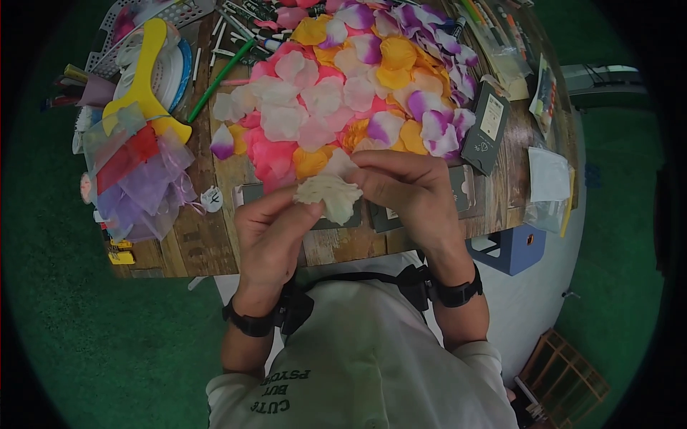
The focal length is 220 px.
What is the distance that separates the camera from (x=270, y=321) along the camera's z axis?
0.779ft

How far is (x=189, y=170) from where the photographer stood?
0.269 m

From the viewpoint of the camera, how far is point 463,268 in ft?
0.618

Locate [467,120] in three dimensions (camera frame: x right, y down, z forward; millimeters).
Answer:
(179, -136, 238)

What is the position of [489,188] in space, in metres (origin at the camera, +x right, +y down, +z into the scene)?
(0.252, -0.052, 0.294)

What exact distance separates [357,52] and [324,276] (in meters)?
0.346

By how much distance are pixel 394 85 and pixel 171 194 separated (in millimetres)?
349

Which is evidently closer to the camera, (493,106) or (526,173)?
(493,106)

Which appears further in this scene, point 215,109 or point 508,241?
point 508,241

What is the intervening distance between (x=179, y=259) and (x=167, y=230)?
5.4cm

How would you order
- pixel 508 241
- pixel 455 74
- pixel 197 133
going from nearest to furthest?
pixel 455 74, pixel 197 133, pixel 508 241

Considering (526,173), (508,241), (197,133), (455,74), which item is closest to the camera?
(455,74)

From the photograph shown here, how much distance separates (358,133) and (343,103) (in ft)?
0.133

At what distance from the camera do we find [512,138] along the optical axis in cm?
27.6

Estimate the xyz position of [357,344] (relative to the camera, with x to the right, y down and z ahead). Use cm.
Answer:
(2.4, 13.5, 21.3)

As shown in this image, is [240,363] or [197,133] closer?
[240,363]

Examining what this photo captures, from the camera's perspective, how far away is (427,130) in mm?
240

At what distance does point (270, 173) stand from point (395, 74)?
196 millimetres

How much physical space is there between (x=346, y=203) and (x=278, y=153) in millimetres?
125

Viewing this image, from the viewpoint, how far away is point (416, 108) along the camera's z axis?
23.4 centimetres

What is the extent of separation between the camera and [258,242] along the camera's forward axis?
17.0 centimetres

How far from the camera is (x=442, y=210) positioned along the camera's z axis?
0.156 meters

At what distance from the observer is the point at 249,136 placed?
9.79 inches
